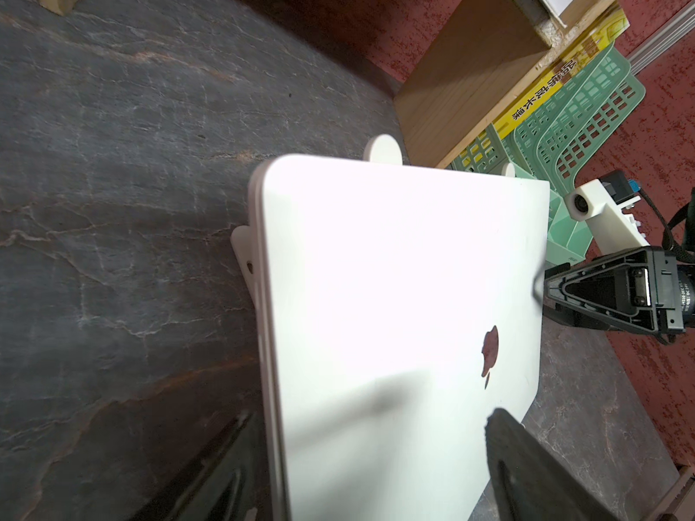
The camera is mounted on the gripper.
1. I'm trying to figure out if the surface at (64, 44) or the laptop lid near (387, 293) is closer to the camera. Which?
The laptop lid near (387, 293)
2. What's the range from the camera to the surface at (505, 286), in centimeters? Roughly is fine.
About 20 cm
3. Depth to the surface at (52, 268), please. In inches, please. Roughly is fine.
About 7 in
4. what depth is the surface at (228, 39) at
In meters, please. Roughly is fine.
About 0.34 m
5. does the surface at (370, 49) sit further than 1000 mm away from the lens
No
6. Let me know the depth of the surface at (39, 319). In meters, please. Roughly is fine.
About 0.16 m
